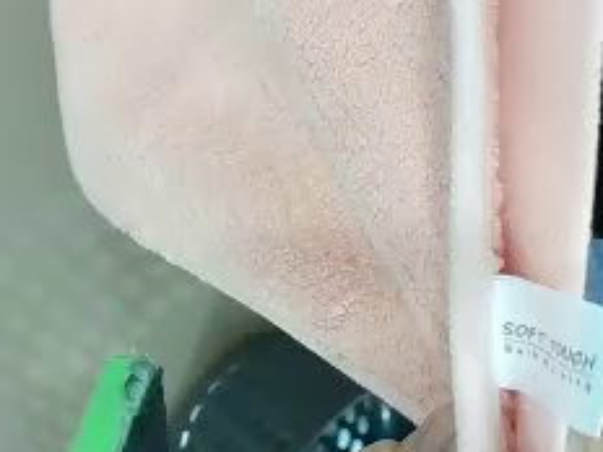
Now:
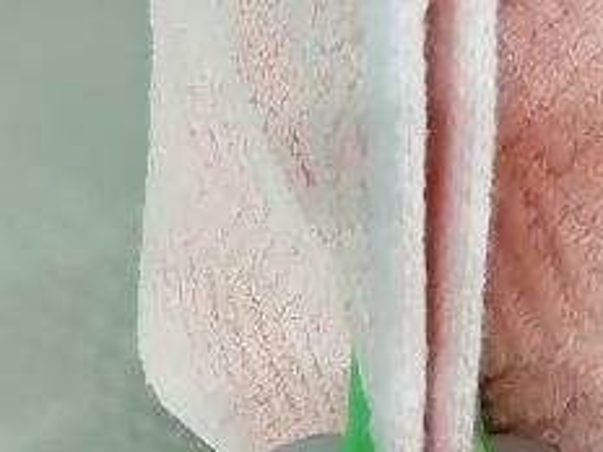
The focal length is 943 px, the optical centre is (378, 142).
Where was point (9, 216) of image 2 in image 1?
out of view
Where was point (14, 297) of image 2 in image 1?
out of view
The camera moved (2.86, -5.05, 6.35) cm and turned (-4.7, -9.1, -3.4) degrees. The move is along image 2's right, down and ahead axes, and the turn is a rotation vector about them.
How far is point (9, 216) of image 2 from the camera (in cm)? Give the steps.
In image 1: out of view, so can't triangulate
Depth ≈ 50.4 cm
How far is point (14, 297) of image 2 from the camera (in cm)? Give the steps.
In image 1: out of view, so can't triangulate
Depth ≈ 51.2 cm
